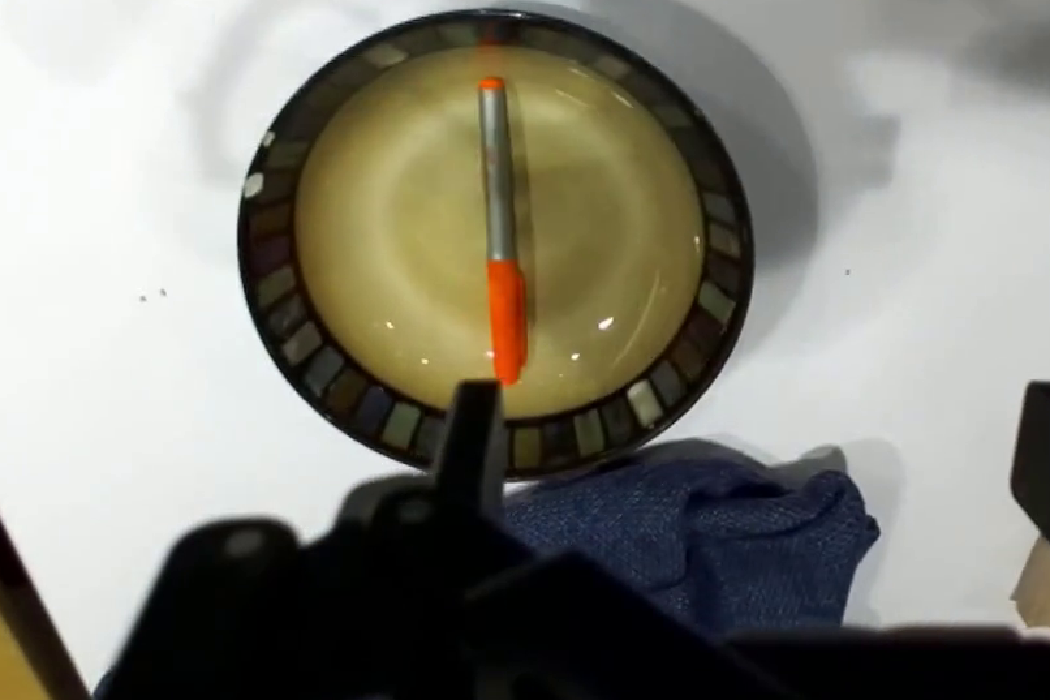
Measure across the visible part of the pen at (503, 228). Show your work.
Actual size: about 13.8 cm
Endpoints: (497, 77), (511, 384)
Size in the image = sqrt((511 - 497)^2 + (384 - 77)^2) = 307 px
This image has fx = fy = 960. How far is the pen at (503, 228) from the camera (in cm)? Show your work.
Depth = focal length * actual size / size in the image = 960 * 13.8 / 307 = 43.2 cm
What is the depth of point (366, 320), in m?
0.42
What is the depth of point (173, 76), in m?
0.39
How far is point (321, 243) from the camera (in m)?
0.40
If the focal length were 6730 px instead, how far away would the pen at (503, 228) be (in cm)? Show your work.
Depth = focal length * actual size / size in the image = 6730 * 13.8 / 307 = 302.5 cm
